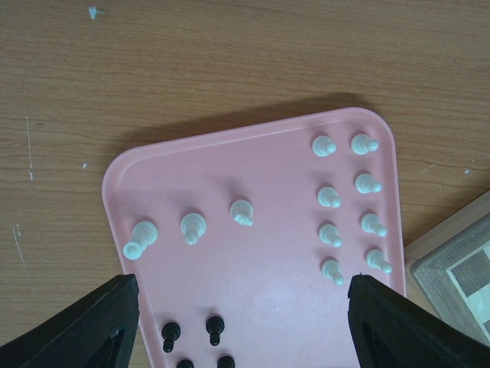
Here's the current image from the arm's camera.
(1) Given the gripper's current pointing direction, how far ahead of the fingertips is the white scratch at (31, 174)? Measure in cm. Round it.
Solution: 13
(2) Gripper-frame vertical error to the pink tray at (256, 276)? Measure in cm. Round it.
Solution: down: 10
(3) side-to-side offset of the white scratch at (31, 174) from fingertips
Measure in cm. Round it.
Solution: left: 16
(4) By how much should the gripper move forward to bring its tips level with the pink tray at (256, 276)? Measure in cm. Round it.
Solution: 12
